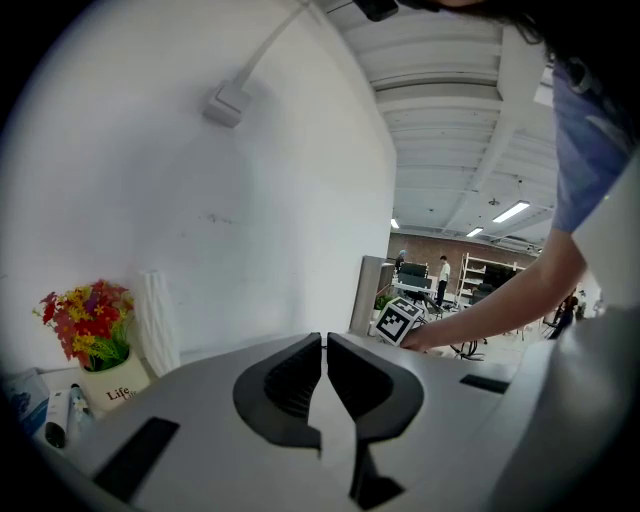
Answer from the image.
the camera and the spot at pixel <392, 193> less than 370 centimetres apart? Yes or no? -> yes
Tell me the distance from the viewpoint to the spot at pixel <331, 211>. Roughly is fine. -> 65 centimetres
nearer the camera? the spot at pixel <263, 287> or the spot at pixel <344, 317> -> the spot at pixel <263, 287>
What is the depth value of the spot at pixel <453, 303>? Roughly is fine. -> 367 centimetres
